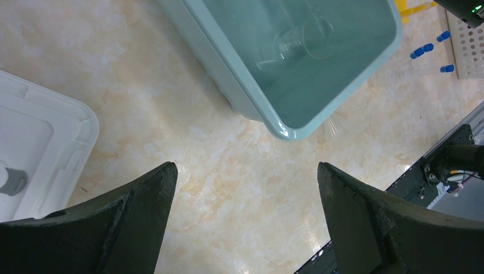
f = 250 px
**Is the gap between the fingertips and the teal bin near [289, 52] smaller than 0.63 m?**
yes

**How far forward is the white lid near [49, 125], measured from the fingertips along where the gripper points?**
0.105 m

**Checking alignment with the white lid near [49, 125]: does the arm go left or right?**
left

